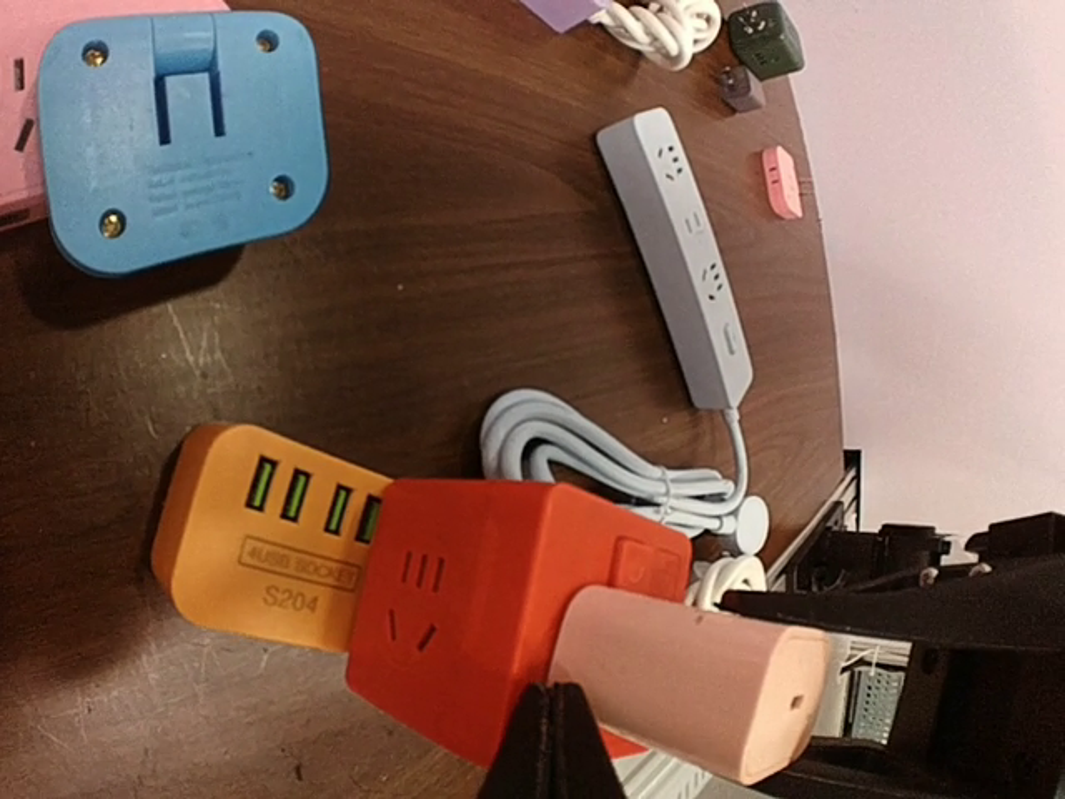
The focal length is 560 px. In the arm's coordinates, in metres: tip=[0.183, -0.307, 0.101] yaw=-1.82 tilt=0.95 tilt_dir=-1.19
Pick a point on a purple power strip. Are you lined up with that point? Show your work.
Purple power strip: pixel (556, 17)
Going straight down, the gripper lands at: (553, 705)
Gap right in the picture: about 0.093 m
Gap up in the picture: about 0.264 m
Picture right, in the arm's axes = (cos(yaw), sin(yaw)) = (cos(-1.82), sin(-1.82)) = (-0.247, -0.969)
Picture up, in the arm's axes = (-sin(yaw), cos(yaw)) = (0.969, -0.247)
Move = gap right * picture right + gap up * picture up = 0.093 * (-0.247, -0.969) + 0.264 * (0.969, -0.247) = (0.233, -0.155) m
New position = tip + move = (0.183, -0.307) + (0.233, -0.155) = (0.416, -0.462) m
Length of the move = sqrt(0.233^2 + (-0.155)^2) = 0.280 m
Lined up (within 0.02 m)? 0.280 >= 0.02, so no
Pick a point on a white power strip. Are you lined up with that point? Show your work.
White power strip: pixel (641, 148)
Going straight down, the gripper lands at: (553, 705)
Gap right in the picture: about 0.137 m
Gap up in the picture: about 0.195 m
Picture right, in the arm's axes = (cos(yaw), sin(yaw)) = (cos(-1.82), sin(-1.82)) = (-0.247, -0.969)
Picture up, in the arm's axes = (-sin(yaw), cos(yaw)) = (0.969, -0.247)
Move = gap right * picture right + gap up * picture up = 0.137 * (-0.247, -0.969) + 0.195 * (0.969, -0.247) = (0.155, -0.181) m
New position = tip + move = (0.183, -0.307) + (0.155, -0.181) = (0.338, -0.488) m
Length of the move = sqrt(0.155^2 + (-0.181)^2) = 0.238 m
Lined up (within 0.02 m)? 0.238 >= 0.02, so no
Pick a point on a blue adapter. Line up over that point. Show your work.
Blue adapter: pixel (183, 129)
Going straight down, the gripper lands at: (553, 705)
Gap right in the picture: about -0.061 m
Gap up in the picture: about 0.110 m
Picture right, in the arm's axes = (cos(yaw), sin(yaw)) = (cos(-1.82), sin(-1.82)) = (-0.247, -0.969)
Picture up, in the arm's axes = (-sin(yaw), cos(yaw)) = (0.969, -0.247)
Move = gap right * picture right + gap up * picture up = -0.061 * (-0.247, -0.969) + 0.110 * (0.969, -0.247) = (0.122, 0.032) m
New position = tip + move = (0.183, -0.307) + (0.122, 0.032) = (0.305, -0.275) m
Length of the move = sqrt(0.122^2 + 0.032^2) = 0.126 m
Lined up to begin with (within 0.02 m)? 0.126 >= 0.02, so no
